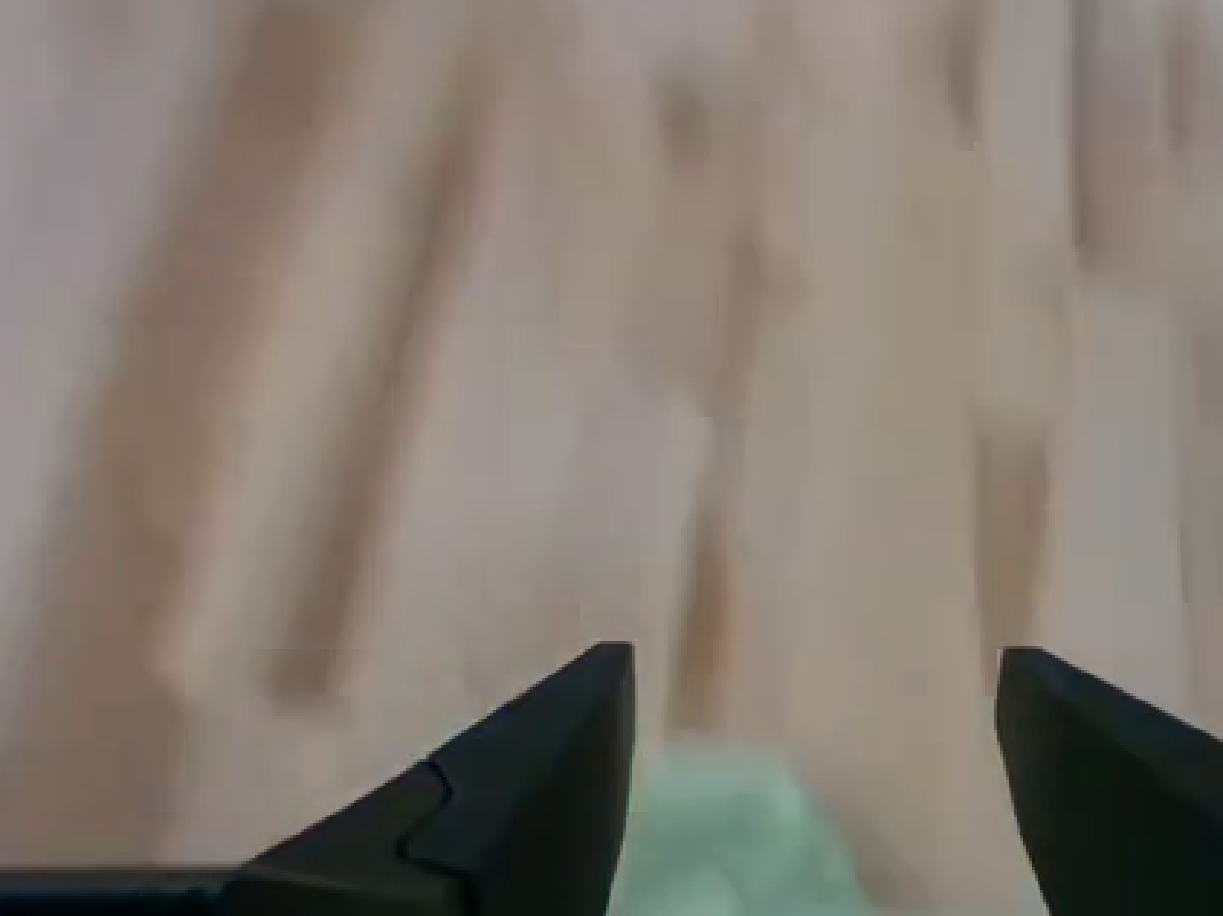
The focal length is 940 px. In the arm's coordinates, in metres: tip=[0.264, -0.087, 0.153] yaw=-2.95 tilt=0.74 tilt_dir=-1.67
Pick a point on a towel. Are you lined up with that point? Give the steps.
Towel: at (720, 905)
Where the gripper would land if it went straight down: (630, 803)
Offset right in the image ≈ 0.027 m
Offset up in the image ≈ -0.029 m
Image right, in the arm's axes = (cos(yaw), sin(yaw)) = (cos(-2.95), sin(-2.95)) = (-0.982, -0.190)
Image up, in the arm's axes = (-sin(yaw), cos(yaw)) = (0.190, -0.982)
Move = offset right × image right + offset up × image up = 0.027 × (-0.982, -0.190) + (-0.029) × (0.190, -0.982) = (-0.032, 0.023) m
New position = tip + move = (0.264, -0.087) + (-0.032, 0.023) = (0.232, -0.064) m
Distance to move = √((-0.032)² + 0.023²) = 0.039 m
Lined up (within 0.02 m)? 0.039 ≥ 0.02, so no
